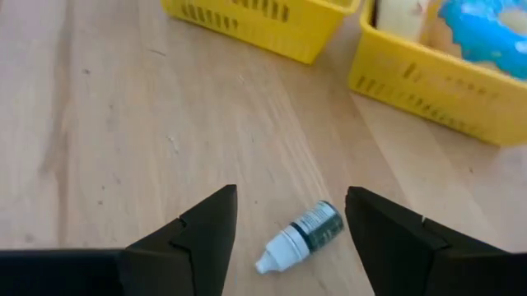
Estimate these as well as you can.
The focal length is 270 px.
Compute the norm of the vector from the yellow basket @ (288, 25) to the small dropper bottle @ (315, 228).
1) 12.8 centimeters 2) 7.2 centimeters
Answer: 1) 12.8 centimeters
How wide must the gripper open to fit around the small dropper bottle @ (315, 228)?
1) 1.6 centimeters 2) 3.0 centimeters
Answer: 1) 1.6 centimeters
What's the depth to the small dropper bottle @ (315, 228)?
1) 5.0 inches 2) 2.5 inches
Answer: 1) 5.0 inches
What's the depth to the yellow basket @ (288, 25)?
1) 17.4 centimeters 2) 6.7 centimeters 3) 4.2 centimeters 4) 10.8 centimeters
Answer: 1) 17.4 centimeters
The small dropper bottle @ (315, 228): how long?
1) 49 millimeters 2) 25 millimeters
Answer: 1) 49 millimeters
